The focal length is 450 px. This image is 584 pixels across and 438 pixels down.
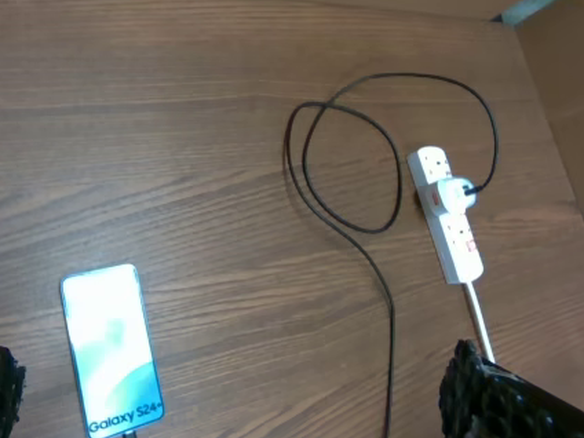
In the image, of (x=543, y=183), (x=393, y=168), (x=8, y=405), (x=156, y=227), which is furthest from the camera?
(x=543, y=183)

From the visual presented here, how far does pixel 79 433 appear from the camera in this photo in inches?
15.70

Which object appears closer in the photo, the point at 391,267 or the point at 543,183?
the point at 391,267

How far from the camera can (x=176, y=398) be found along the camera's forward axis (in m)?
0.454

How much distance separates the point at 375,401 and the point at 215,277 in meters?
0.263

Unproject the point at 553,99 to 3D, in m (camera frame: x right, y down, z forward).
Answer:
(0.513, -0.237, 0.947)

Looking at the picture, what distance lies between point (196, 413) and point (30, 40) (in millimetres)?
441

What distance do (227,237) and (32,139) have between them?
0.779 ft

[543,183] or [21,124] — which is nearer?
[21,124]

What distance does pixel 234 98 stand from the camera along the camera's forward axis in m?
0.578

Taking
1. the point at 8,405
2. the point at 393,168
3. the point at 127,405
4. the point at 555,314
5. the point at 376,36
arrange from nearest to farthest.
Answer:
the point at 8,405, the point at 127,405, the point at 393,168, the point at 376,36, the point at 555,314

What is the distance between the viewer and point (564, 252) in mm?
869

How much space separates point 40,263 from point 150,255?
0.111 meters

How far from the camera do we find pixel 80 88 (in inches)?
18.66

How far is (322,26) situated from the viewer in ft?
2.275

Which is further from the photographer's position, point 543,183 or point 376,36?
point 543,183

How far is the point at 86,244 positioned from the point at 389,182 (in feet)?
1.433

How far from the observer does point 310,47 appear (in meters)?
0.669

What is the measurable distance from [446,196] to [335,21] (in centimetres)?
31.9

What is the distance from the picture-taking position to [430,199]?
2.232ft

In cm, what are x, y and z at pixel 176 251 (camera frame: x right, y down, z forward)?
(-12.9, 3.6, 48.9)

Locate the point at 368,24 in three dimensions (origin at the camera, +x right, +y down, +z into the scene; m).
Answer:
(0.123, -0.320, 0.748)

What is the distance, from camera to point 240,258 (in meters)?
0.529
